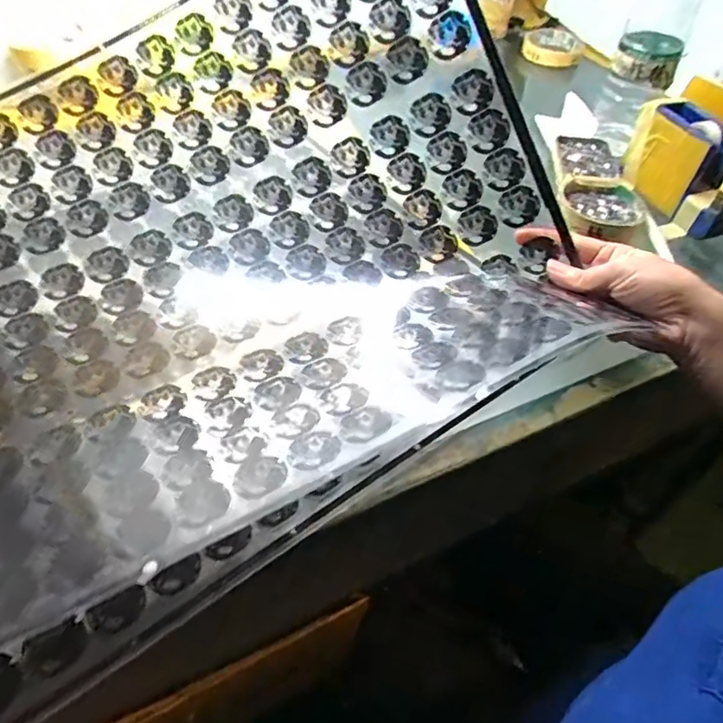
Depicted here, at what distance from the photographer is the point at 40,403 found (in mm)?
379

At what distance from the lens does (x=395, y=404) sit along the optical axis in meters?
0.352

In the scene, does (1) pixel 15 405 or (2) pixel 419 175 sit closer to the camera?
(1) pixel 15 405

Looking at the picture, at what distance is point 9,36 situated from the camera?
0.684 metres

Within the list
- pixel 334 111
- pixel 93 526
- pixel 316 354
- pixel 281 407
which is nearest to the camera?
pixel 93 526

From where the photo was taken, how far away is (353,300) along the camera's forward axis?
42.7 cm

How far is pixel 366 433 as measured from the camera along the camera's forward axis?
331 mm

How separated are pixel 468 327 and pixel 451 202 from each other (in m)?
0.113

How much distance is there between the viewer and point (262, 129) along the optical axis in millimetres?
452

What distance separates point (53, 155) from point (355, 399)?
0.309m

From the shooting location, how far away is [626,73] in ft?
1.964

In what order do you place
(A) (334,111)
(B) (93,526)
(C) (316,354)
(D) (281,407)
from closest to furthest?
(B) (93,526)
(D) (281,407)
(C) (316,354)
(A) (334,111)

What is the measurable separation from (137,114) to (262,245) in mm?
140

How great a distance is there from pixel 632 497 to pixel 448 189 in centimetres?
29.2

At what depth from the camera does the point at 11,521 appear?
1.031 ft

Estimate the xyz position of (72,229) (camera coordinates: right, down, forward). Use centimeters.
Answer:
(-21.9, -10.0, 44.1)

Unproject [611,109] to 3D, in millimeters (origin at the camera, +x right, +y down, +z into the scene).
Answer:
(279, -281, 648)

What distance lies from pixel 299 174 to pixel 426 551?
1.131ft

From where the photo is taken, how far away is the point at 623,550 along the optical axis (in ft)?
1.612

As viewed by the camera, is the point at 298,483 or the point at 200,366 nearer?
the point at 298,483

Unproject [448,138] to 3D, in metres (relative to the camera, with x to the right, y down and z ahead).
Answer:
(0.065, -0.168, 0.438)

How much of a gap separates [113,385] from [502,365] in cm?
25.5

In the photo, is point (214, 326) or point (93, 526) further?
point (214, 326)
